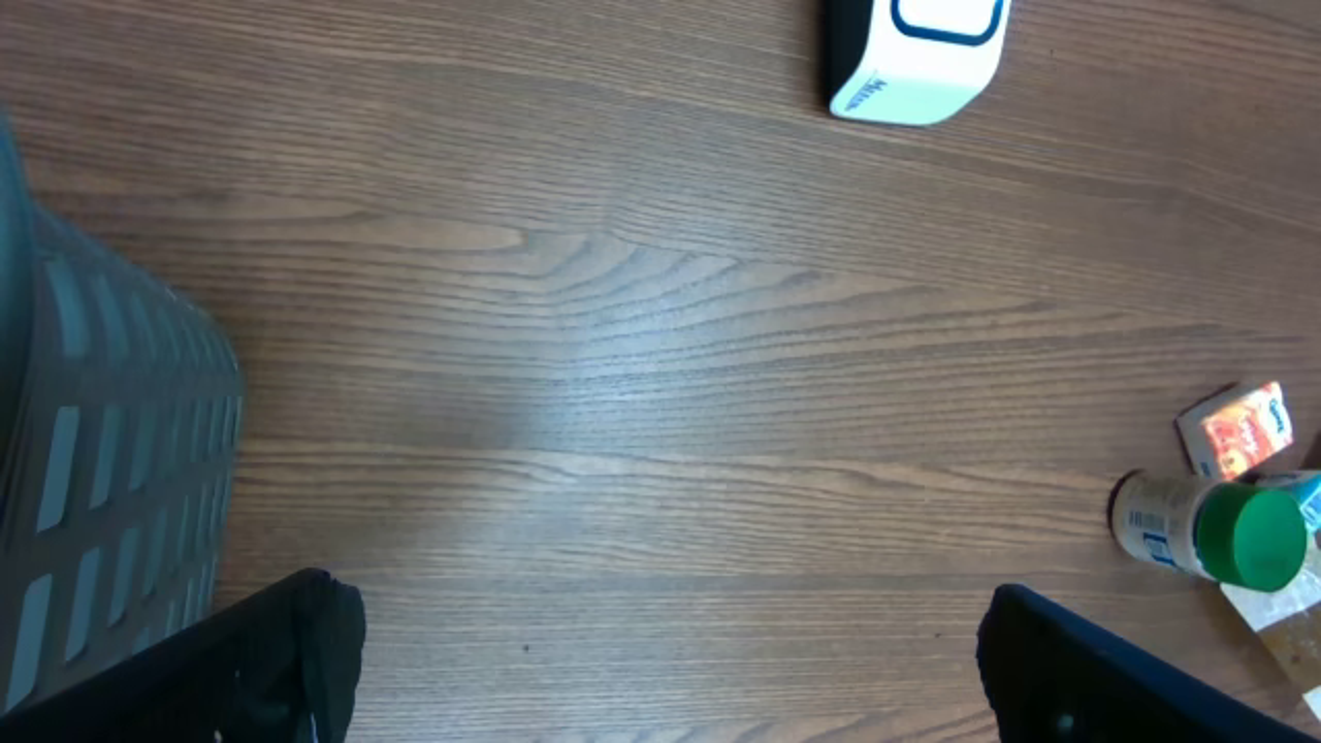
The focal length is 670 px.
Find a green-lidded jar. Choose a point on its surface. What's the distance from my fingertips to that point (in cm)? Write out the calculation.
Where the fingertips would meet: at (655, 610), depth ≈ 9.5 cm
Green-lidded jar: at (1222, 529), depth ≈ 41.5 cm
Forward = object depth - fingertip depth = 41.5 - 9.5 = 32.0 cm
Right of the fingertips ≈ 35.2 cm
Down from the fingertips ≈ 6.4 cm
Straight-line distance = sqrt(forward^2 + right^2 + down^2) = sqrt(32.0^2 + 35.2^2 + 6.4^2) = 48.0 cm
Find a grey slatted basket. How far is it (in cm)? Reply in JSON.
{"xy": [120, 380], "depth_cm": 17.4}
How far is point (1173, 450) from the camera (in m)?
0.508
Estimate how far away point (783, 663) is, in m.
0.418
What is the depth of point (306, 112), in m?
0.346
